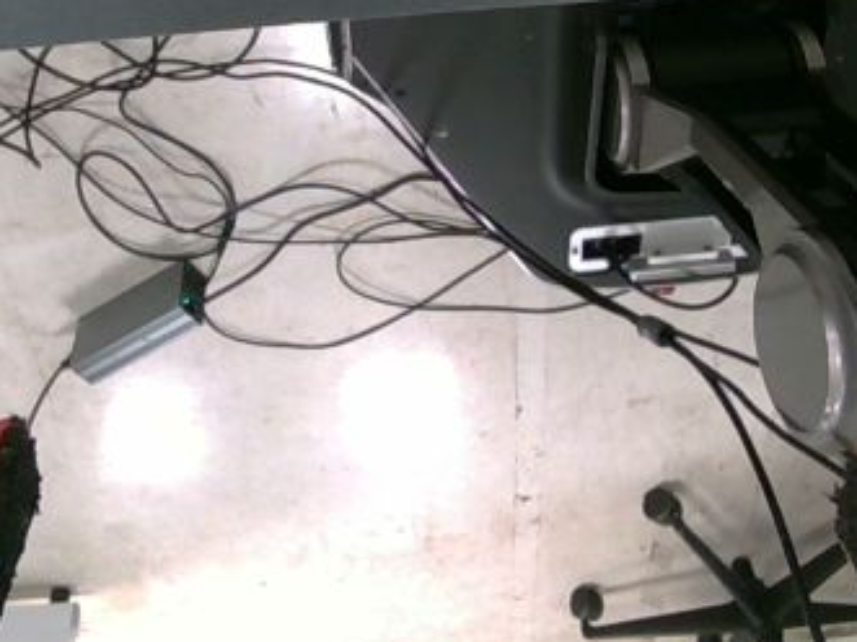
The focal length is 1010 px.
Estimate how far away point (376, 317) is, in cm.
152.5
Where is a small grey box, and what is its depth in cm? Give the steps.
Position in the image: (135, 330)
Opposite edges: (69, 360), (206, 282)
Size in the image = sqrt((206 - 69)^2 + (360 - 282)^2) = 158 px
Physical size ≈ 22.4 cm
Distance from the camera = focal length * physical size / size in the image = 1010 * 22.4 / 158 = 143.2 cm
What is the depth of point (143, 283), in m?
1.447
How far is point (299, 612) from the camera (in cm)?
207.0
